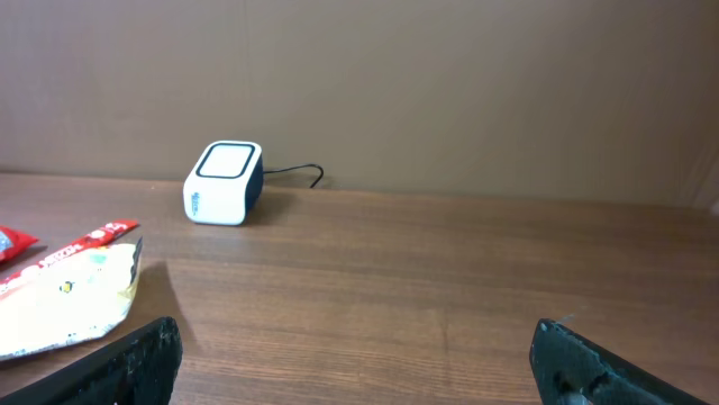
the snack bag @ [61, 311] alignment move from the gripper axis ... Left 25 cm; down 14 cm.
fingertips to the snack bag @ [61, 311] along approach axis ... 17 cm.
